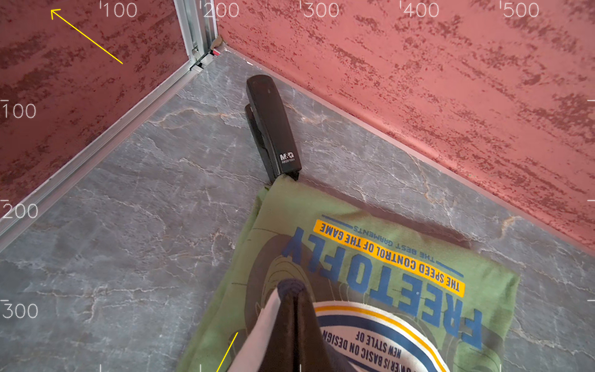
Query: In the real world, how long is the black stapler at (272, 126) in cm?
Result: 10.0
